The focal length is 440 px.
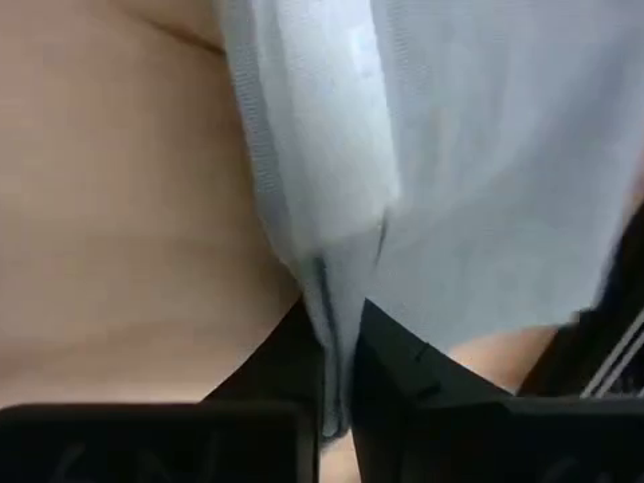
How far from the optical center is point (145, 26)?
0.073 metres

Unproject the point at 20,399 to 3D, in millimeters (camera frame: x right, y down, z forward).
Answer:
(-69, 36, 95)

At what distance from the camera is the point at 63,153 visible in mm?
77

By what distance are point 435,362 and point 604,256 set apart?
0.494ft

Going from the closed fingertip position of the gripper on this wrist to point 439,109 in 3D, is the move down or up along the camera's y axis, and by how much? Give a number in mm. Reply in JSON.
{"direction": "up", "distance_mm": 51}

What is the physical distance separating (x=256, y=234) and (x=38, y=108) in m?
0.050

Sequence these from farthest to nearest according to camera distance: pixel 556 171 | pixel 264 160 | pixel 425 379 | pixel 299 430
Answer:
1. pixel 556 171
2. pixel 264 160
3. pixel 425 379
4. pixel 299 430

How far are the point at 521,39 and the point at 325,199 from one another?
0.067 m

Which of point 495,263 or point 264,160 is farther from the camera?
point 495,263

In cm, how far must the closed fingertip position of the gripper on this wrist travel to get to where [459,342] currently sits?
7.3

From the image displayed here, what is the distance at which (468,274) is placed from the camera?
14.7cm

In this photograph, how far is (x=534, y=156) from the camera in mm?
139

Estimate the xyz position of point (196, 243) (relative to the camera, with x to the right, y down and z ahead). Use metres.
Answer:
(-0.028, 0.000, 0.096)

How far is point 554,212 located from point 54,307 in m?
0.156

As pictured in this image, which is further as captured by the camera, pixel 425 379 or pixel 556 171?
pixel 556 171

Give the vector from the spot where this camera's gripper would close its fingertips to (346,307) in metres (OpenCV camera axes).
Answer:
(0.001, -0.005, -0.017)

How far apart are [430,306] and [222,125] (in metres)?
0.091

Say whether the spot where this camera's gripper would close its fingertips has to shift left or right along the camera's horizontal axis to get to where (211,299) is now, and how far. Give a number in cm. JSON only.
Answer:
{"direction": "left", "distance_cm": 3.1}

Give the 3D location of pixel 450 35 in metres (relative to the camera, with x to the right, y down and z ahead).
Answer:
(0.029, -0.047, 0.101)

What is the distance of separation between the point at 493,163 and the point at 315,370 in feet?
0.300

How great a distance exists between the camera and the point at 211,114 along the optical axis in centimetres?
8.5

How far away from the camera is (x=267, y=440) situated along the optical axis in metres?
0.033

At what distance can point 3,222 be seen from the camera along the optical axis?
0.077m

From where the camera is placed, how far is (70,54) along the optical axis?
7.1cm

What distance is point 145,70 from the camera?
0.250ft

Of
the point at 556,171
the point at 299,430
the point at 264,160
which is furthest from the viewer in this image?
the point at 556,171

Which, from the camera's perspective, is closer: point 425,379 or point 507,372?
point 425,379
